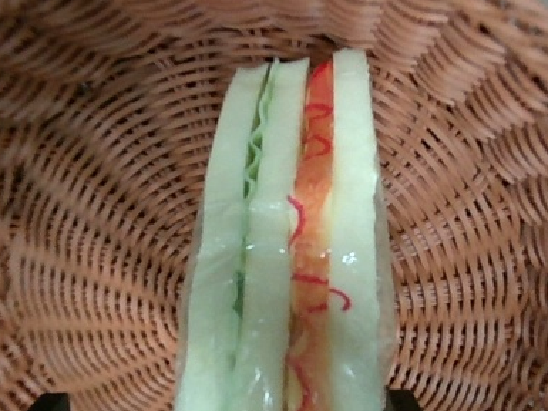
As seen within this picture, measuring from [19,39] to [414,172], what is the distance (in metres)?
0.142

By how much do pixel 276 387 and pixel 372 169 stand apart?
0.211ft

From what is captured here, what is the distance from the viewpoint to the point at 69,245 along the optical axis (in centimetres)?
23.3

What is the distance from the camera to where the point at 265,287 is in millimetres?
139

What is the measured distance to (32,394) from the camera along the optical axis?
0.838ft

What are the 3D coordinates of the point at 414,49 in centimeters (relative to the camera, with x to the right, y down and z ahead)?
(4.6, -5.1, 17.7)

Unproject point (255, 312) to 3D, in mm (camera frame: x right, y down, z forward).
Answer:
(-4, 26, 137)

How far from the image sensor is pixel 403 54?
0.604 feet

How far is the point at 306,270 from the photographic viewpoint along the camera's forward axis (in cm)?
14.0

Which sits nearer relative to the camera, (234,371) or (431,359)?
(234,371)

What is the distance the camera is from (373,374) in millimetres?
133

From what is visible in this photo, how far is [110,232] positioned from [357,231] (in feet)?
0.396

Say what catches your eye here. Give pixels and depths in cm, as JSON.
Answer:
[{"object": "basket", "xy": [16, 198], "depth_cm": 23.1}, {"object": "sandwich", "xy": [279, 310], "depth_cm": 13.6}]

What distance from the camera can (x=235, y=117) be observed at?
17.5cm

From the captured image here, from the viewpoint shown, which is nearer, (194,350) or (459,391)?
(194,350)

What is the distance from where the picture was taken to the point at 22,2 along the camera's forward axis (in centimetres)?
16.6

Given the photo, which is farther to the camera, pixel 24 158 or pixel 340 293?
pixel 24 158
